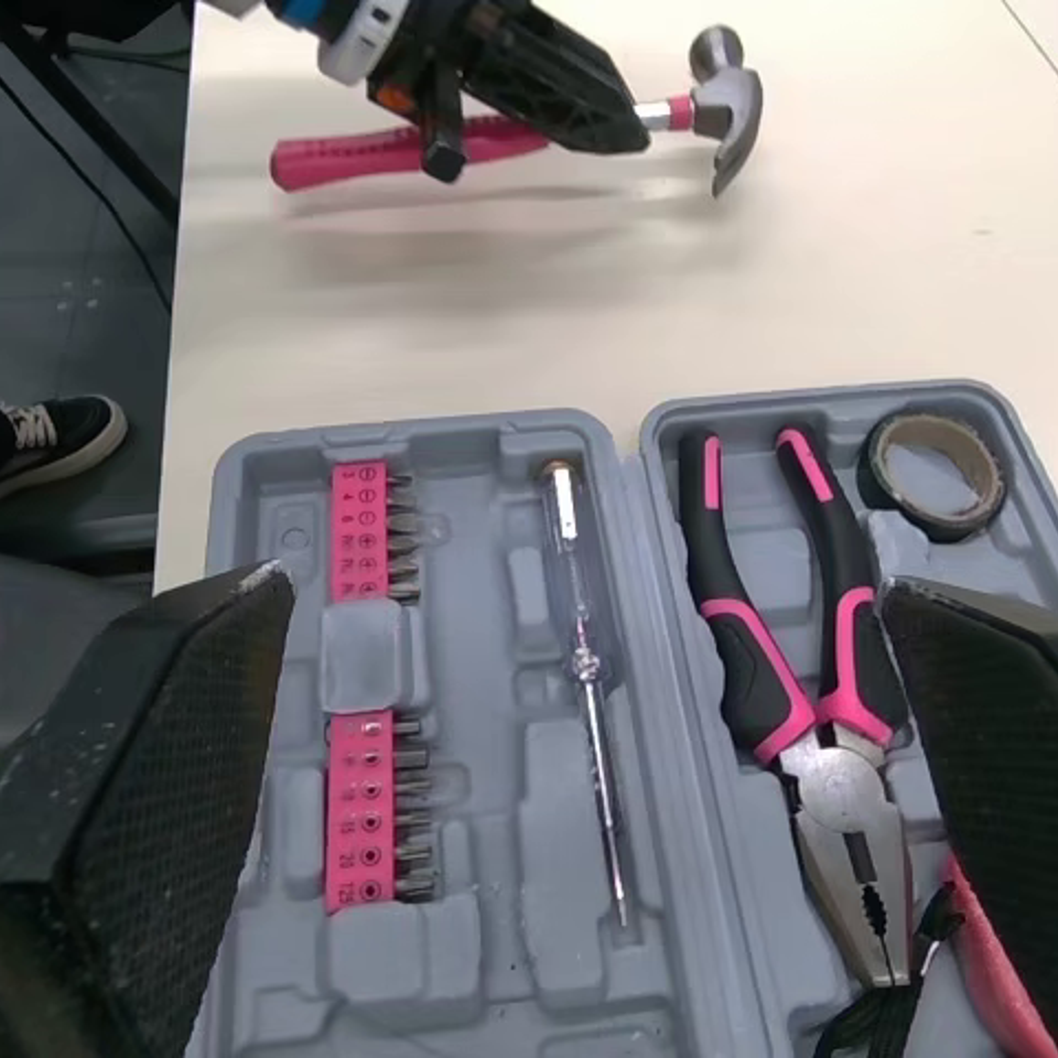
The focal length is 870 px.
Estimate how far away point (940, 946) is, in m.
0.202
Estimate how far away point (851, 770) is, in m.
0.214
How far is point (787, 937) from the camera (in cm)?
19.8
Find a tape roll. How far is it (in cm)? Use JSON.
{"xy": [944, 435], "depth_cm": 26.7}
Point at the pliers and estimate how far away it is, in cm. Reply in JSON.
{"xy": [825, 748], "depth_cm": 21.6}
